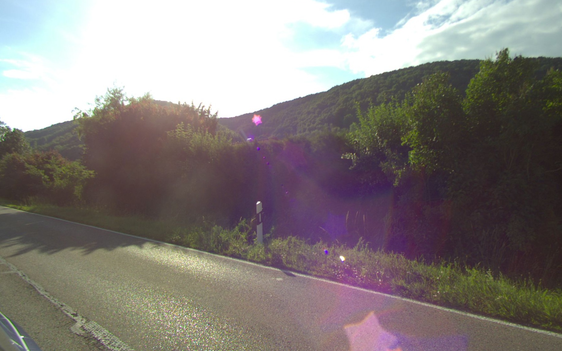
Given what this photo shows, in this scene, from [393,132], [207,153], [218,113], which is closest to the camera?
[393,132]

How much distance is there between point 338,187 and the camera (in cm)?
1031

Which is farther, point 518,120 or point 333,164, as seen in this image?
point 333,164

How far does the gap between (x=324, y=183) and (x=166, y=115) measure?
14.1 m

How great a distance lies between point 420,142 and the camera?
6.94 metres

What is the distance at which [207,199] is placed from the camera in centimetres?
1464

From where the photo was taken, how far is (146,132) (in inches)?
729

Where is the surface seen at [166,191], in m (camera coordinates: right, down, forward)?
(-5.72, 0.76, 16.01)

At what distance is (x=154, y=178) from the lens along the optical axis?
55.5ft

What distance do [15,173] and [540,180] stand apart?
121 feet

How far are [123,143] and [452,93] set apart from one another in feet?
57.4

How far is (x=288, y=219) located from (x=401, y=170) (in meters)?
4.77

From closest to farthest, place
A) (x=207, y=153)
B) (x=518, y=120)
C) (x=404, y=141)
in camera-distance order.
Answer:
(x=518, y=120), (x=404, y=141), (x=207, y=153)

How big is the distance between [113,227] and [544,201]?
1117 cm

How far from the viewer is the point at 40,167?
91.4ft

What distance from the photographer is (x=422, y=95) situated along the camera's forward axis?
7362mm

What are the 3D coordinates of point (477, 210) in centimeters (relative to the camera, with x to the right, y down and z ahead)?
(370, 63, 615)

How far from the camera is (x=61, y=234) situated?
30.7ft

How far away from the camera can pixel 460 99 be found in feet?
22.6

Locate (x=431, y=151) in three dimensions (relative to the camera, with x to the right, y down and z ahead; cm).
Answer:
(313, -48, 675)

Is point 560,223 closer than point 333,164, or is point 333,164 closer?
point 560,223

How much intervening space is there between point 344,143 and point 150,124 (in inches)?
489

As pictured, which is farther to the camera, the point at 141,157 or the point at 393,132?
the point at 141,157
